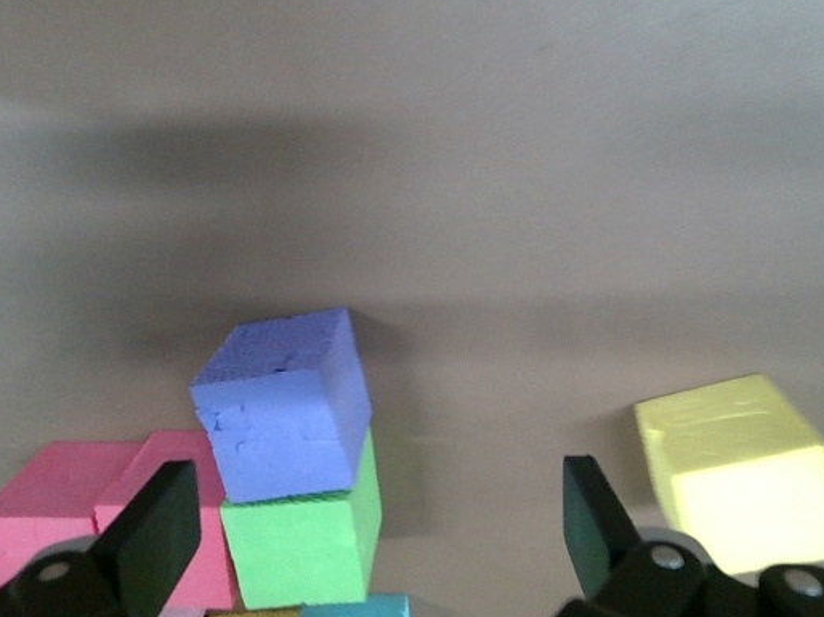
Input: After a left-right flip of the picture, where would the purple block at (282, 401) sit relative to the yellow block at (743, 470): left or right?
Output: Right
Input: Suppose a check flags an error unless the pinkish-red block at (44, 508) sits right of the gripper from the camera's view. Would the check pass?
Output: No
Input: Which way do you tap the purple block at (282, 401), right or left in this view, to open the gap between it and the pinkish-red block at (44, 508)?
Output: Right
